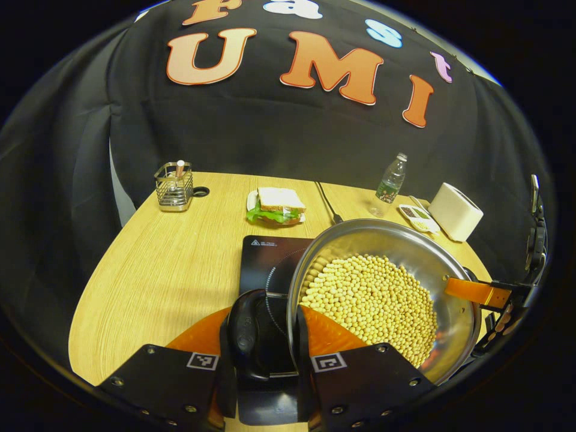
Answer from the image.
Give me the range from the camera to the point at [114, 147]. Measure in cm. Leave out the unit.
43.8
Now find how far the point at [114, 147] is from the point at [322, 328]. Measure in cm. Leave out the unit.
81.5
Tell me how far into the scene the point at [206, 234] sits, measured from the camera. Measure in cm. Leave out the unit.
37.9
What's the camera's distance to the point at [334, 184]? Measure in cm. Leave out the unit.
82.0
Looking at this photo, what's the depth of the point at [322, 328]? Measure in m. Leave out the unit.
0.094
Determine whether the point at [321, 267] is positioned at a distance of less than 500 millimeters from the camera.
yes
